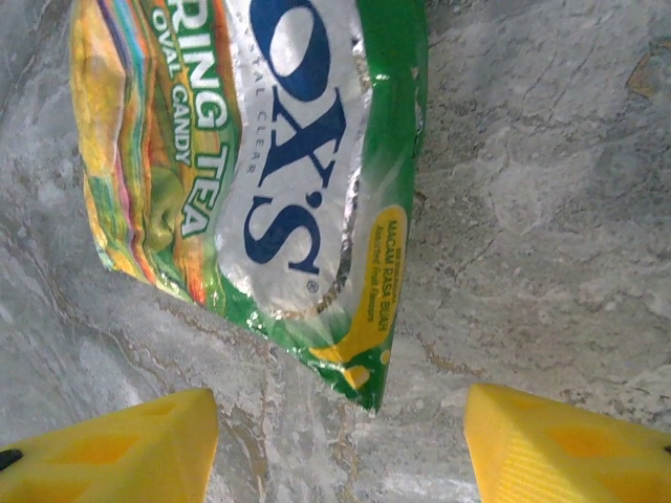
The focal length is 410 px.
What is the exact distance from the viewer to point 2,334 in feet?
1.143

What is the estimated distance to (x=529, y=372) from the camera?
9.9cm

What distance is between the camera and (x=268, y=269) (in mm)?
87

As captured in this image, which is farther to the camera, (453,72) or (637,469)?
(453,72)

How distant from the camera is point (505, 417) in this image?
74mm

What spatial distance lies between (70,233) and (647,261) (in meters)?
0.271

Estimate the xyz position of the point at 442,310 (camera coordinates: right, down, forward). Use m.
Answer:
(0.029, 0.016, 0.110)

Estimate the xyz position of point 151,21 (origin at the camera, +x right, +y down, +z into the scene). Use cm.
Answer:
(-4.3, -5.4, 9.4)

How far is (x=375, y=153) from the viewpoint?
77 mm

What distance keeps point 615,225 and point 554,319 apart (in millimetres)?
24

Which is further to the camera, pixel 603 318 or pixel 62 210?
pixel 62 210

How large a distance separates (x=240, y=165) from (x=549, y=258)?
0.241ft

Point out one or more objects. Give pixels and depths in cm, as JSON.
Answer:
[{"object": "table", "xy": [545, 210], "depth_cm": 9.2}]

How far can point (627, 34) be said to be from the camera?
79 mm

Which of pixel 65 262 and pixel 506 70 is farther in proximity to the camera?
pixel 65 262

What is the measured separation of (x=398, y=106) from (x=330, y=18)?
2.0cm

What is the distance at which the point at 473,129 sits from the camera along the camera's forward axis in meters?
0.099

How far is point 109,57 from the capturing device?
10.7 centimetres
